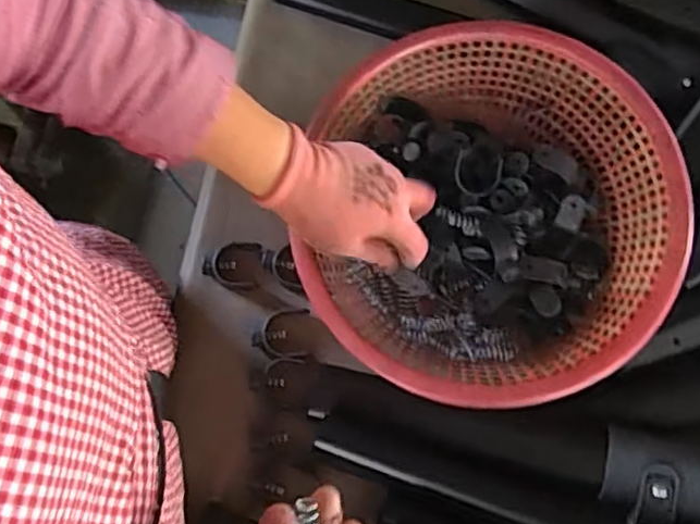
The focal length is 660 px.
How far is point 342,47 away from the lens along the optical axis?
2.106ft

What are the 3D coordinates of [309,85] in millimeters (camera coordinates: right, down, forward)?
(-39, -174, 631)

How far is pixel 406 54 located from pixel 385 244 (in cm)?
16.5

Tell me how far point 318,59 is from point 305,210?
24.7 centimetres

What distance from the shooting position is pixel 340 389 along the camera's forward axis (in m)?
0.561

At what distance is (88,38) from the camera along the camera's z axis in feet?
1.178

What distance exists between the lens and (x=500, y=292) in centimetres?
55.4

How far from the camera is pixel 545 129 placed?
2.009ft

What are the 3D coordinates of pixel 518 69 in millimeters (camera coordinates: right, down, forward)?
(149, -171, 569)

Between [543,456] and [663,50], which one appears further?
[663,50]

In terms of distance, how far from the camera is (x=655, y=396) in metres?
0.554

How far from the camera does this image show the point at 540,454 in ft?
1.758

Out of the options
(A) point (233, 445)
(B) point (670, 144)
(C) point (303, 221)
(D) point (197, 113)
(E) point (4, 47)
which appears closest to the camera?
(E) point (4, 47)

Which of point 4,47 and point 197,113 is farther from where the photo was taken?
point 197,113

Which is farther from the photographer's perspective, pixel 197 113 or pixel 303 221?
pixel 303 221

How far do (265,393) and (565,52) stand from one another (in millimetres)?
378

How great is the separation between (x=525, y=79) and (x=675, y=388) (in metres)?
0.286

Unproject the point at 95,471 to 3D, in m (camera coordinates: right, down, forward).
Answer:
(-0.099, 0.080, 0.266)

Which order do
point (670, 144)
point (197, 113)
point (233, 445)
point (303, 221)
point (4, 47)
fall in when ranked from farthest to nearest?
point (233, 445)
point (670, 144)
point (303, 221)
point (197, 113)
point (4, 47)

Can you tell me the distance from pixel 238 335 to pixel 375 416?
137 millimetres

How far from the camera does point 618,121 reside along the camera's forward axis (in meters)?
0.545

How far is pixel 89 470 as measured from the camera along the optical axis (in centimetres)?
26.1

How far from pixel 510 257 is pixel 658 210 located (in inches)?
4.75
